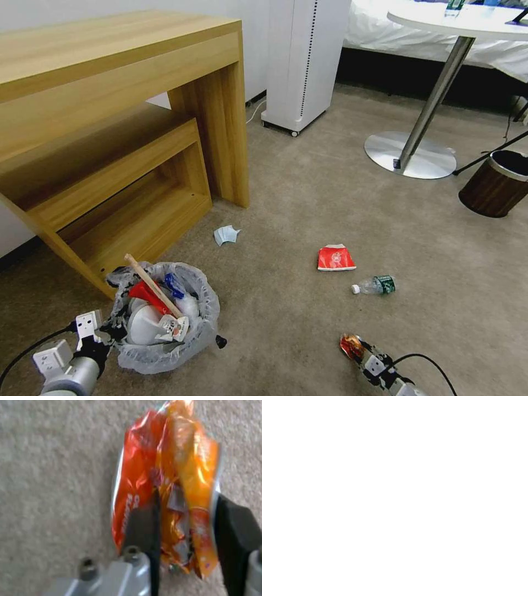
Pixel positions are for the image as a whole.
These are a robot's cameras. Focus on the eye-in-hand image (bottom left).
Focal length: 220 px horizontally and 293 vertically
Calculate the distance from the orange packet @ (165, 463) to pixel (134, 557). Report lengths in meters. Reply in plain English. The distance of the orange packet @ (165, 463) from pixel (134, 557) is about 0.056 m.
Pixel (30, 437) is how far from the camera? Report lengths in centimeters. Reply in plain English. Pixel (30, 437) has a depth from the camera of 14.9 cm.
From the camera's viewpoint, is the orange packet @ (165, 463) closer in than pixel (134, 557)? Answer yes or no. No.
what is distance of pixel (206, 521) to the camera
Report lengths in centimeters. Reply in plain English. From where the picture was taken, pixel (206, 521) is about 11.0 cm away.
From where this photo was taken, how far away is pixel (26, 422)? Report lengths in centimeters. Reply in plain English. The z-distance from the camera to pixel (26, 422) is 15.0 cm.
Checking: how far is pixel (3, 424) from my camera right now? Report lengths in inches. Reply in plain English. Pixel (3, 424) appears at a camera distance of 5.7 in.
